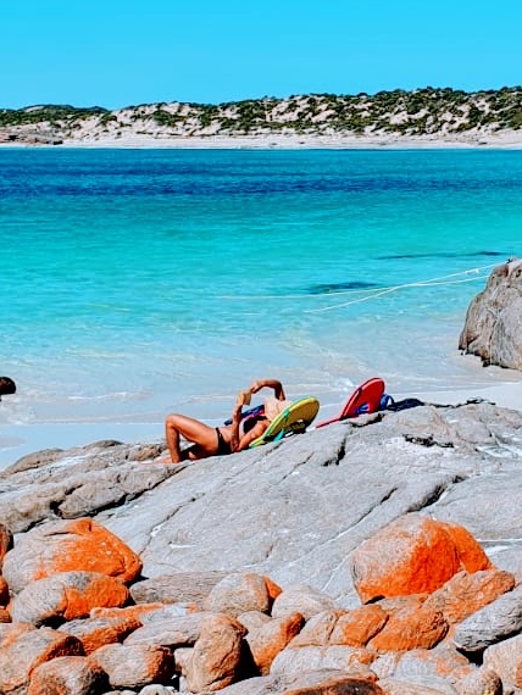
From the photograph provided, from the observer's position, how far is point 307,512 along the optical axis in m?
8.30

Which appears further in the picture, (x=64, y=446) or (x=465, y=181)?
(x=465, y=181)

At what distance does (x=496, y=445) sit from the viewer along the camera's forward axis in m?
9.45

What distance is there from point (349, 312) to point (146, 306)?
4169mm

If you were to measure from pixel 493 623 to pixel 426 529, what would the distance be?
4.82 ft

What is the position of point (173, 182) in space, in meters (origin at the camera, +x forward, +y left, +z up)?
(72.18, 5.31, 10.08)

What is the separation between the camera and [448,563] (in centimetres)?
682

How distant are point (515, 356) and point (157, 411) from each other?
17.4 feet

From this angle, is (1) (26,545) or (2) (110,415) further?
(2) (110,415)

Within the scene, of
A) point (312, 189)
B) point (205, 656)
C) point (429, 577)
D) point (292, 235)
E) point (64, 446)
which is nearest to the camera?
point (205, 656)

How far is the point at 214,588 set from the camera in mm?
7006

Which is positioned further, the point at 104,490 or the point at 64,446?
the point at 64,446

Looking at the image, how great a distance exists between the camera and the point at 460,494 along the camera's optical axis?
8.24 meters

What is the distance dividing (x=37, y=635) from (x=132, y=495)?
3227 millimetres

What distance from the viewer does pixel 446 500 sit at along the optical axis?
820cm

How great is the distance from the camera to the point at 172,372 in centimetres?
1743

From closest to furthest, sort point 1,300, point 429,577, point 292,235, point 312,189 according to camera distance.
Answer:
point 429,577 < point 1,300 < point 292,235 < point 312,189

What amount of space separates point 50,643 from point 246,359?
487 inches

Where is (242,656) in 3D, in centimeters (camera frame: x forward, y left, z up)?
(576, 9, -150)

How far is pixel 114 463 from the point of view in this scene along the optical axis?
10607mm

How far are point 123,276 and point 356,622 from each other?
23218 millimetres

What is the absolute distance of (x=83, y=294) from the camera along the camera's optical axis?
2552 centimetres

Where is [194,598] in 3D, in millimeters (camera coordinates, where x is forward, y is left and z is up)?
(7097, 397, -1497)
